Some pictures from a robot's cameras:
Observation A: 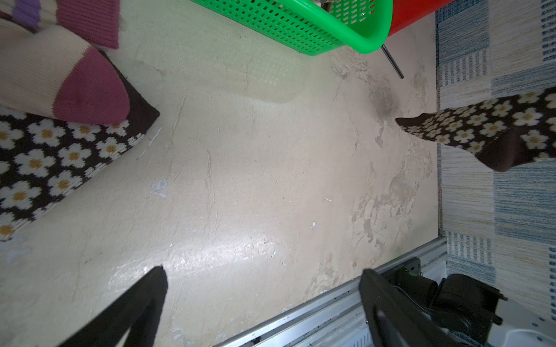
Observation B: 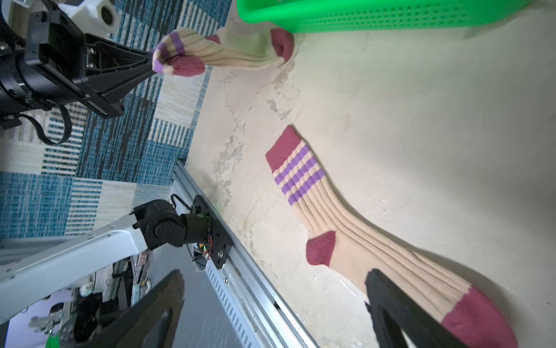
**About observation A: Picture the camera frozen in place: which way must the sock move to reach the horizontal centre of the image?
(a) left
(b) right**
b

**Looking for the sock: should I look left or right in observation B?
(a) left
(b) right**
a

